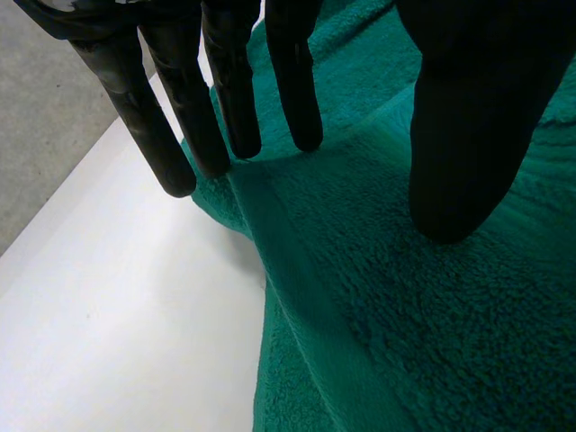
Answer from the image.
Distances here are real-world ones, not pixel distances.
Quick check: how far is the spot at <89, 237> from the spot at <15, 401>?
15.3cm
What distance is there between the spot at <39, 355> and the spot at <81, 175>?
29.9cm
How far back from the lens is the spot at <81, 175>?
50.6cm
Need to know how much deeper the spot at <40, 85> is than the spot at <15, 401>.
24.5cm
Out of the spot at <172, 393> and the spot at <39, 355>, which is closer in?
The spot at <172, 393>
